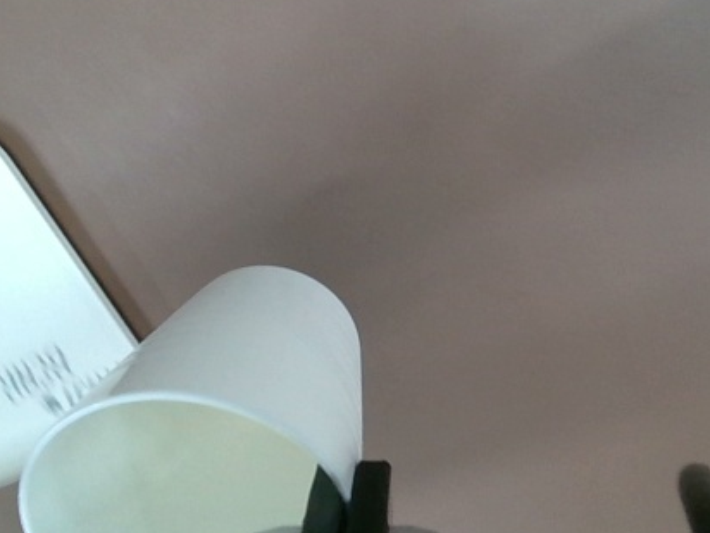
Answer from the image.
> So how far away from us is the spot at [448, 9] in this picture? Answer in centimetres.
31.8 centimetres
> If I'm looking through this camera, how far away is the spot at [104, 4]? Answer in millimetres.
353 millimetres
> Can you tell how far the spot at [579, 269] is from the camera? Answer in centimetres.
35.8 centimetres
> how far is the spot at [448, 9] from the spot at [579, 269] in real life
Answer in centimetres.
15.4 centimetres
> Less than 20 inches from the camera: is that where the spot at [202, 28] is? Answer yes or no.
yes
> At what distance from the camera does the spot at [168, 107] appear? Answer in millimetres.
370 millimetres
